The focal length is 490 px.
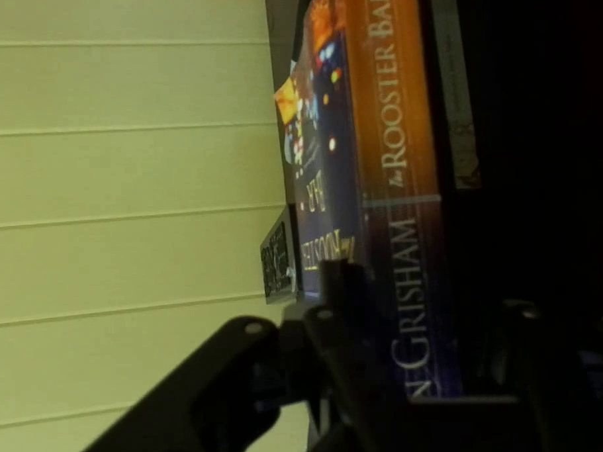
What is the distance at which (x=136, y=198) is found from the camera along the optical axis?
43.8 centimetres

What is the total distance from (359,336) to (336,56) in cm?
9.0

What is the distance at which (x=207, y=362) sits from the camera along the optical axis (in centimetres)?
10.3

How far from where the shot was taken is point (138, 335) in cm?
42.3

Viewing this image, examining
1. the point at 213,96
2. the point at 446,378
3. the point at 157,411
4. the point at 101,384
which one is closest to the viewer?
the point at 157,411

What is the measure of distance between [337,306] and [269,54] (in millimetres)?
392

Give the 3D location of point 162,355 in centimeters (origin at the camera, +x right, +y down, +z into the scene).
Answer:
(-12.2, 11.4, 42.6)

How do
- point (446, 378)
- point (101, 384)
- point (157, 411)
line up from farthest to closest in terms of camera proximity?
point (101, 384) > point (446, 378) > point (157, 411)

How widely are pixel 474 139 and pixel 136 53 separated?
0.316 meters

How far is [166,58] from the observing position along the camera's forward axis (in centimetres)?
46.2

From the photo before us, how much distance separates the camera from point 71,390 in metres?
0.408

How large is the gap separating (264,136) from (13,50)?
233mm

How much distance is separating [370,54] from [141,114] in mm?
346

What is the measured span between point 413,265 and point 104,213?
354mm

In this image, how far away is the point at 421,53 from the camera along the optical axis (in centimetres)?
15.2

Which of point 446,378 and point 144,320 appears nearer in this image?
point 446,378

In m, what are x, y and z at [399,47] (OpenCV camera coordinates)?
(0.031, -0.056, 0.153)

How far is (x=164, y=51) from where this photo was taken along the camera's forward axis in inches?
18.20

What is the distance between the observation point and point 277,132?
47.3 cm

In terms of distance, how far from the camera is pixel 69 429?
1.325 feet

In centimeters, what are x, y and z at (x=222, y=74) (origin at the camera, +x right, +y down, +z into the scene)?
(-7.6, -14.6, 47.0)

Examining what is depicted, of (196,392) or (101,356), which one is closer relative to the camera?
(196,392)

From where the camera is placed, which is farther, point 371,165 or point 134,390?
point 134,390
